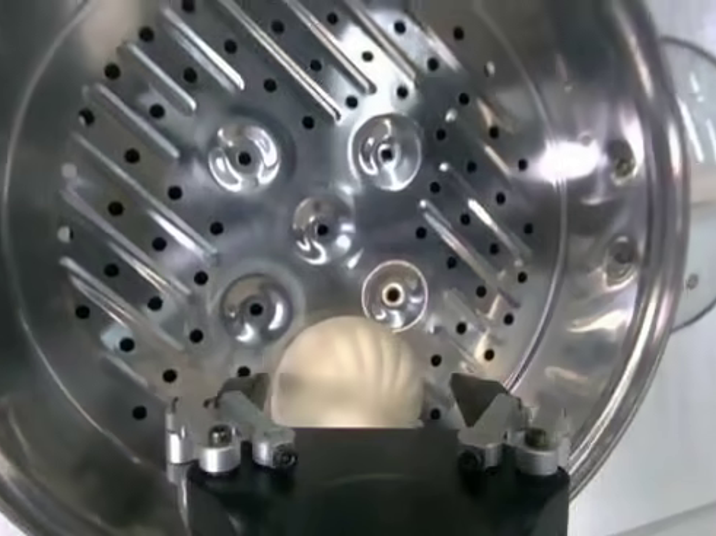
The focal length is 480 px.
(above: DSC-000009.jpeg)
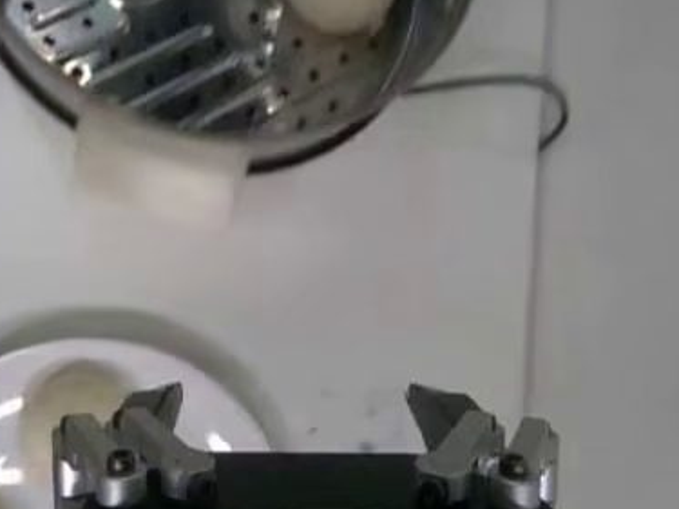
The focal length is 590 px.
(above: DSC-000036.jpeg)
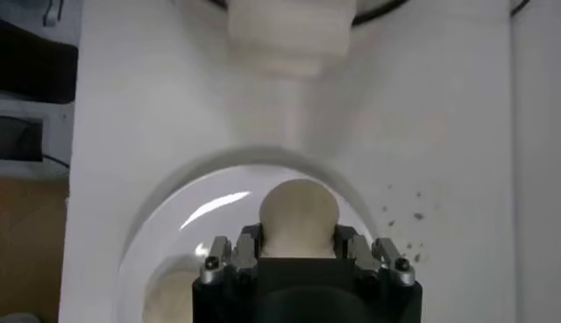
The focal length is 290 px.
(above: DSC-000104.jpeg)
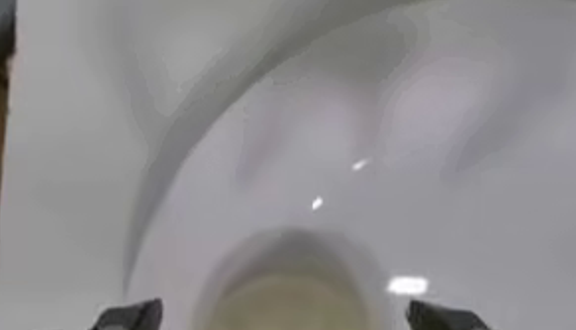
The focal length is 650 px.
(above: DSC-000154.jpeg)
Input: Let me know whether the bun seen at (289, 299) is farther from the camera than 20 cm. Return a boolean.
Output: True
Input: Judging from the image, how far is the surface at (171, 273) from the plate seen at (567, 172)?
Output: About 18.0 cm, straight-line.
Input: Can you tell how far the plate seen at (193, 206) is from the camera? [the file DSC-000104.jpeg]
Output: Close to 34.1 cm.
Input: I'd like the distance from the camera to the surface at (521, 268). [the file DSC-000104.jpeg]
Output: It's 39.0 cm away.
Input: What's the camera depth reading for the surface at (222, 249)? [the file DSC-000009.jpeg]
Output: The depth is 24.2 cm.
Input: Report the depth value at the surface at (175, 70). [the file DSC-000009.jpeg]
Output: Close to 23.0 cm.
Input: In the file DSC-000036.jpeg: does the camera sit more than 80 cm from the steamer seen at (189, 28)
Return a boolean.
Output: False
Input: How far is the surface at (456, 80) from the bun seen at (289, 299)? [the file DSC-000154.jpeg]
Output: About 11.8 cm apart.
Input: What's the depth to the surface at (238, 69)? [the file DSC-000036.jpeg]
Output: About 35.8 cm.
